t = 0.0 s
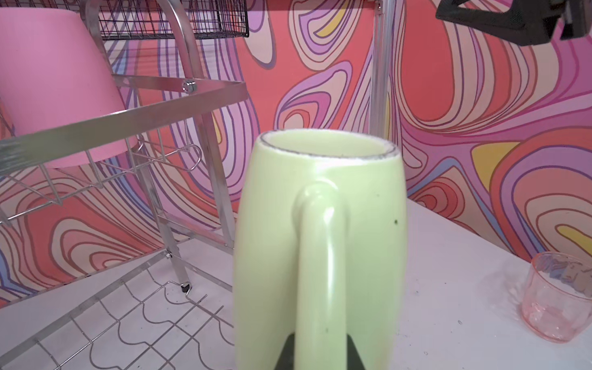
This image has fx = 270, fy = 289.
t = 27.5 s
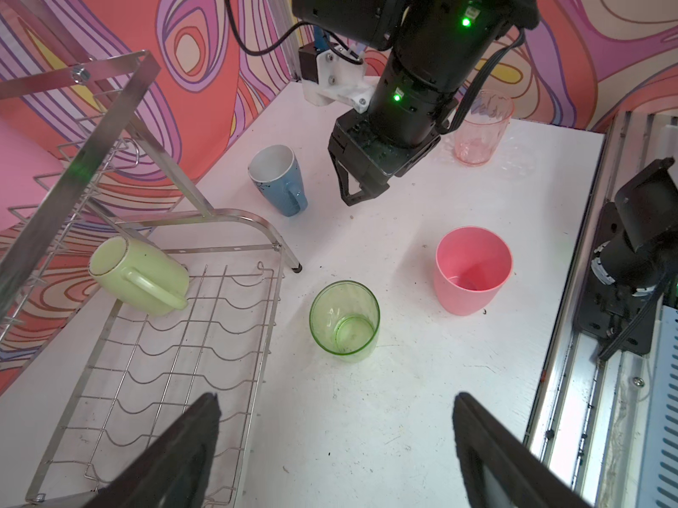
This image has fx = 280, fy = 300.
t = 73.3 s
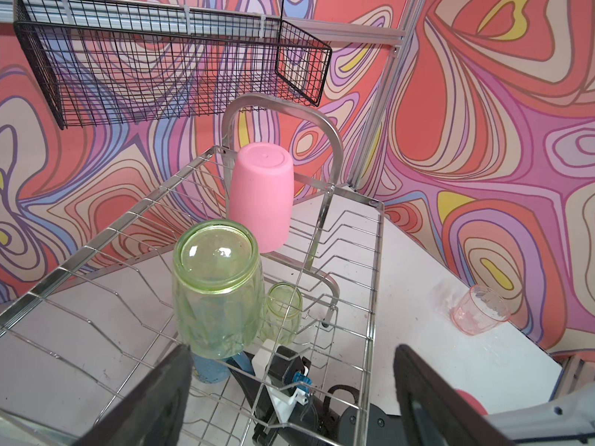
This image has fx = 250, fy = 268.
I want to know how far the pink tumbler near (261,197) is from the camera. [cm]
25.5 cm
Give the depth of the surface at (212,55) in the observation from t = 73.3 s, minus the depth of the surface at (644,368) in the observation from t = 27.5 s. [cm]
14.6 cm
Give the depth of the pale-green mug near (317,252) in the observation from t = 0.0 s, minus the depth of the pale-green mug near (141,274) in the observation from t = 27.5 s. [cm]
-28.7 cm
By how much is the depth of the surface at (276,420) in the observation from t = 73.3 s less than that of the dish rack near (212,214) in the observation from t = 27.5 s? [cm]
6.9 cm
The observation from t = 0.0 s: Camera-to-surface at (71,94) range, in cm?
22.7 cm
